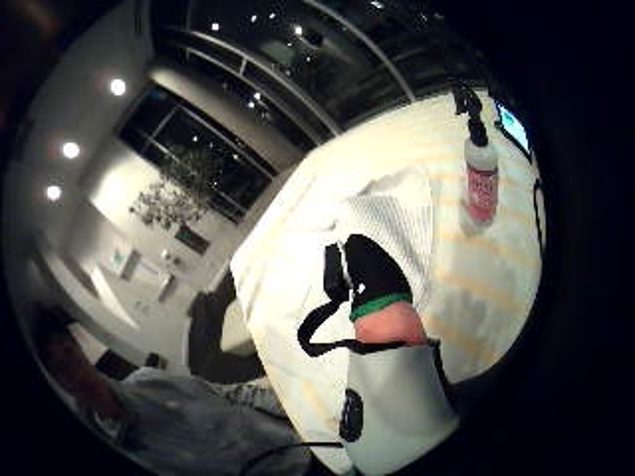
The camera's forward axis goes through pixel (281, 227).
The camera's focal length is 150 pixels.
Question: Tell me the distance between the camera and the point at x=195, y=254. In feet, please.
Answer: 9.4

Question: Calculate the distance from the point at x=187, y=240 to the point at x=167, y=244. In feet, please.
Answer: 1.4

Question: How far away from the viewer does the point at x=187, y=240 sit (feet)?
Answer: 9.0

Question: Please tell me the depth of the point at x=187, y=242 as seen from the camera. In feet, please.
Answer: 9.1

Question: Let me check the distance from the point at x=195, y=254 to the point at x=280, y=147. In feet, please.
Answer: 8.6

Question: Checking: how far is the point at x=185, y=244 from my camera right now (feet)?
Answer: 9.0

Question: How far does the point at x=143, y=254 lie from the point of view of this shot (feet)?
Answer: 7.9

